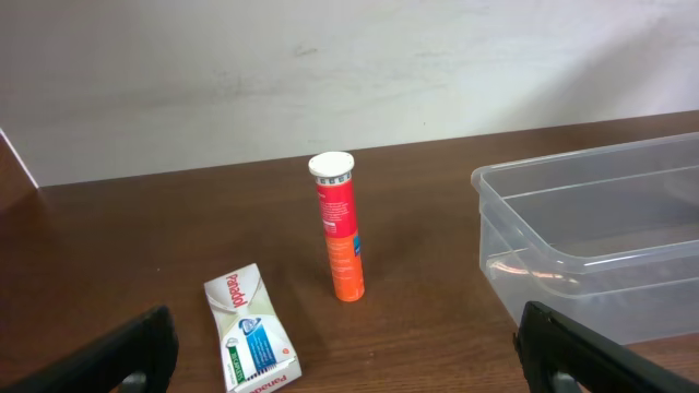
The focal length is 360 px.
Q: i'm wondering: would 6.9 cm forward leave the fingertips short of the box at pixel (258, 354)? (Y/N)
A: Y
Q: Hey, if someone wanted to slide the box at pixel (258, 354) so it lines up with the gripper, would they push it right or left in the photo?
A: Right
Q: Which side should the gripper move toward to increase its distance from the white cap at pixel (331, 164)?
A: Right
Q: Down or up in the picture: which way must the white cap at pixel (331, 164) go to end up at the box at pixel (258, 354)?
A: Down
